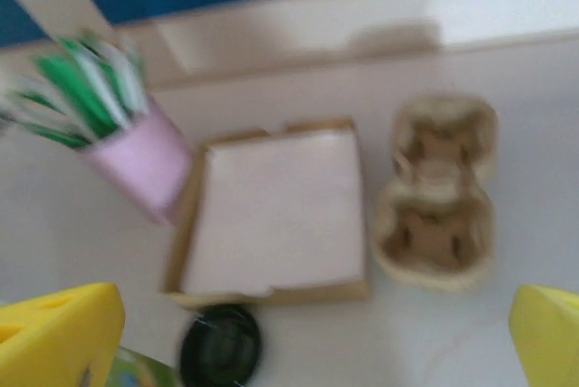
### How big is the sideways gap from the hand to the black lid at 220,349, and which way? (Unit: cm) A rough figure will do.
left by 9

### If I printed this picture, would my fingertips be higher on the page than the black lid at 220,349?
yes

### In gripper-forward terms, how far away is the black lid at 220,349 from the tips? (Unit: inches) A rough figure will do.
8

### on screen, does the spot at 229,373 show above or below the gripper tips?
below

